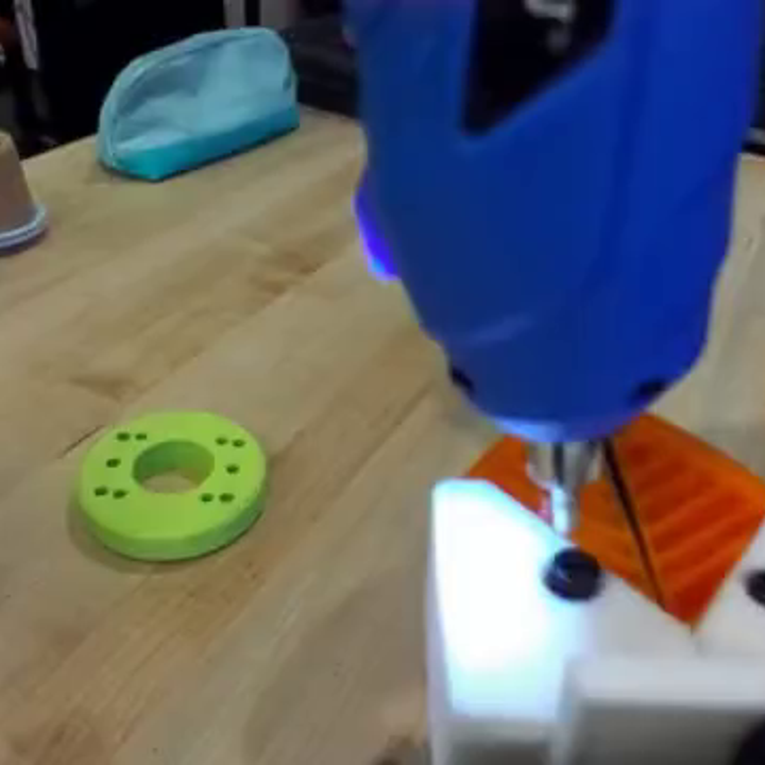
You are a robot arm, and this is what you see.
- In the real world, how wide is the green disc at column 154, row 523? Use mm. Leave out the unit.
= 84
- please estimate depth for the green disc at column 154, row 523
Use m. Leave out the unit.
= 0.345
